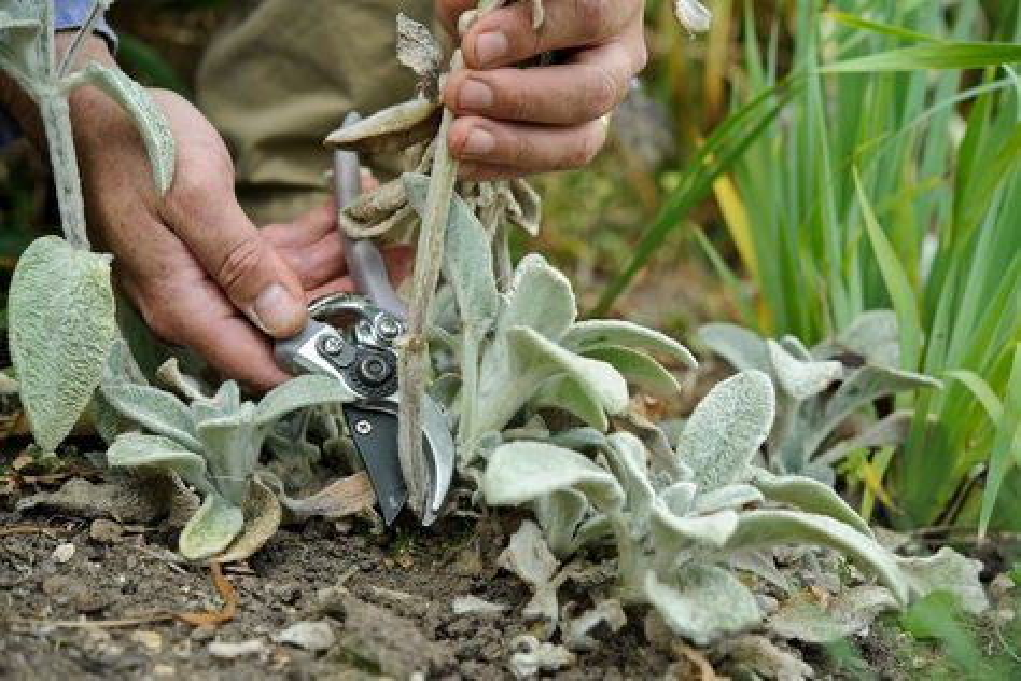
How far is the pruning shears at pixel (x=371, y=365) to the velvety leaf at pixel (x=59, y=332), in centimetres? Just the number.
14.5
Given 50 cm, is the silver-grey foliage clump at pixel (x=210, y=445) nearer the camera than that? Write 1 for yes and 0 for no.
0
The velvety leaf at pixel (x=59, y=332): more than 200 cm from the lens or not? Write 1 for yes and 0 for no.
0
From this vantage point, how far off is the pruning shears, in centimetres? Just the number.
101.7
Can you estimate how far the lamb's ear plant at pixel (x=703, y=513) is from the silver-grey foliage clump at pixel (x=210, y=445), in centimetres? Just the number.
22.1
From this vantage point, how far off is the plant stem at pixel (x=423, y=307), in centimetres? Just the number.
94.2
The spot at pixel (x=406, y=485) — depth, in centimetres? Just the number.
100.3
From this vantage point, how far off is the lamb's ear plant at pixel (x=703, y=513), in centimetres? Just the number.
93.5
